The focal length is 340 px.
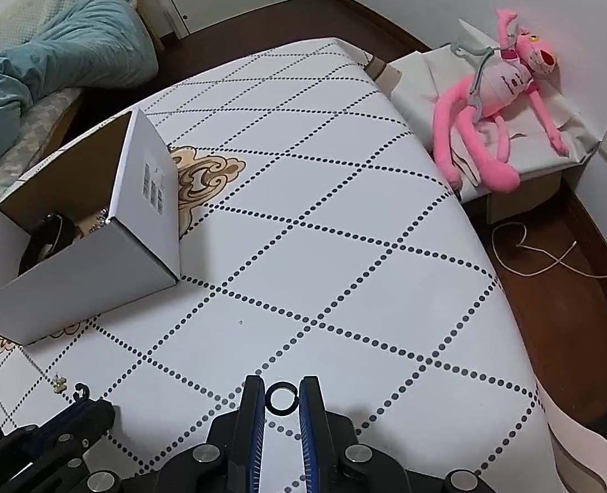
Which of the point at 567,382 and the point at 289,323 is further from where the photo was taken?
the point at 567,382

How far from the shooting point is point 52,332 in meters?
0.214

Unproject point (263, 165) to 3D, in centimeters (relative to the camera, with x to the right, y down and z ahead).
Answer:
(-2.9, -6.1, 25.3)

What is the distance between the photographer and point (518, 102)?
567 millimetres

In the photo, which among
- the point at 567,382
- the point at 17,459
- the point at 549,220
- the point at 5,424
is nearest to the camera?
the point at 17,459

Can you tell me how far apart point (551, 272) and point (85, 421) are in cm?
78.1

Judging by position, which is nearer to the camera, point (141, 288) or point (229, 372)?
point (229, 372)

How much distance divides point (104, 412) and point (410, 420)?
17.1cm

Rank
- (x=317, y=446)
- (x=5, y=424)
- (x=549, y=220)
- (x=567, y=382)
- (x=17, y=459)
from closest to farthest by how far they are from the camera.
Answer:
(x=317, y=446), (x=17, y=459), (x=5, y=424), (x=567, y=382), (x=549, y=220)

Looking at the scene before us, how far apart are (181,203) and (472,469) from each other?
10.10 inches

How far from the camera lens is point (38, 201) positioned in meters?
0.244

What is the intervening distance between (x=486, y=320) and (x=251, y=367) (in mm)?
126

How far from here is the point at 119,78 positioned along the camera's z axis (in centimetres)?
93.3

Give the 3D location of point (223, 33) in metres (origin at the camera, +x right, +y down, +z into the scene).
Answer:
(-0.430, -1.258, 1.688)

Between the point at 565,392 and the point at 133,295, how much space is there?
698 mm

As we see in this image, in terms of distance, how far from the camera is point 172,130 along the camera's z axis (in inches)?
12.58

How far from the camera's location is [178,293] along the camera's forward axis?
206mm

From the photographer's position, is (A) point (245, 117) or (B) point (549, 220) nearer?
(A) point (245, 117)

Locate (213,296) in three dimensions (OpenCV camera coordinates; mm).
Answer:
(-54, 29, 200)

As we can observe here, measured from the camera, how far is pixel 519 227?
2.135ft

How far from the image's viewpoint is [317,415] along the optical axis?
0.089 m

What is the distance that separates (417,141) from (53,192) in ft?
0.995

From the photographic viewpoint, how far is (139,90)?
1.499 metres
